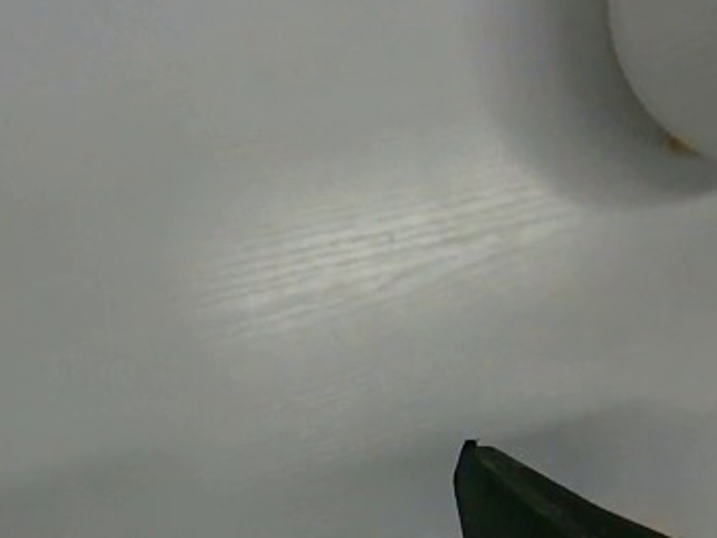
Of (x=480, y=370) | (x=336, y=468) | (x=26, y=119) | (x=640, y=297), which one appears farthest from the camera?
(x=640, y=297)

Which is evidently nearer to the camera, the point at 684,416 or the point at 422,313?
the point at 422,313

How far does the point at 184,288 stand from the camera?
339mm

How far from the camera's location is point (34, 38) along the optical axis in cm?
33.0

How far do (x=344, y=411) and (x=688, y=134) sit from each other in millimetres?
191

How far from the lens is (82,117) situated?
1.092 feet

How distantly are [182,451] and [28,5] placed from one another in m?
0.19

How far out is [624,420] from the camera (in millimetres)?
394

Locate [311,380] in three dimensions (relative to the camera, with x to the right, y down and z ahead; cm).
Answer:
(-2.0, 4.8, 35.1)

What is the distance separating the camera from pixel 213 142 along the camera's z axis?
348mm

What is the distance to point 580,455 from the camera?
0.39m

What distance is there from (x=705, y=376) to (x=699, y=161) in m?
0.10

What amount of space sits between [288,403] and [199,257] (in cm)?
7.3

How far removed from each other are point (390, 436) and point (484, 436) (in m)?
0.04

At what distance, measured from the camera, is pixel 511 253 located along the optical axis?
38.4 cm

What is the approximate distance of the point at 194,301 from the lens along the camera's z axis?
339 mm

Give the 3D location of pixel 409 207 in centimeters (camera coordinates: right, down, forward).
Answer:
(2.2, -2.6, 37.1)

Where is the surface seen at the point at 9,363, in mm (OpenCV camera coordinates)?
(-141, 38, 315)

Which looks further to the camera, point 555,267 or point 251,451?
point 555,267

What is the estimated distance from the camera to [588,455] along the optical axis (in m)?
0.39

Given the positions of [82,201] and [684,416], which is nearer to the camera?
[82,201]

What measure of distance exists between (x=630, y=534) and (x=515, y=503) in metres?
0.02

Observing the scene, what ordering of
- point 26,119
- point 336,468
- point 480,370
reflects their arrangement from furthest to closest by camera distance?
1. point 480,370
2. point 336,468
3. point 26,119
